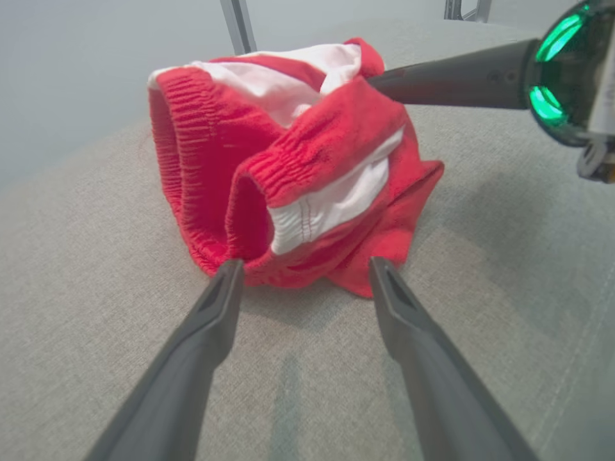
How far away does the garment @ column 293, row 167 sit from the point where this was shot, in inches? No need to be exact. 4
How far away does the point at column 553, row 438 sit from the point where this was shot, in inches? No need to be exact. 5
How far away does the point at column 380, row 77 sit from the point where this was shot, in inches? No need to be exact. 6
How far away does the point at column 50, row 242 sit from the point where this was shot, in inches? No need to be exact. 9
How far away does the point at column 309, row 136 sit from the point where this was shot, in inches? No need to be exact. 5
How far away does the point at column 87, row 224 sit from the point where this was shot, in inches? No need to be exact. 9
